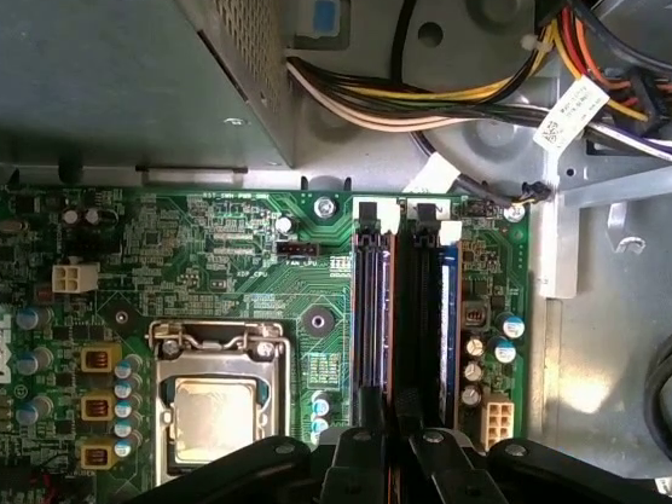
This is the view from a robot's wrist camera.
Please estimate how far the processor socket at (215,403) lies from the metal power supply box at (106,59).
Best guess: 0.134 meters.
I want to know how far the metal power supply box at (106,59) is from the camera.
Depth: 0.077 meters.
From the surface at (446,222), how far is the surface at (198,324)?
It comes to 0.099 meters.
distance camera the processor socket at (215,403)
Maybe 0.179 meters.
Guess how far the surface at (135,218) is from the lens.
It's about 0.183 meters away.
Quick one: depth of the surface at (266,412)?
0.179 meters or so.
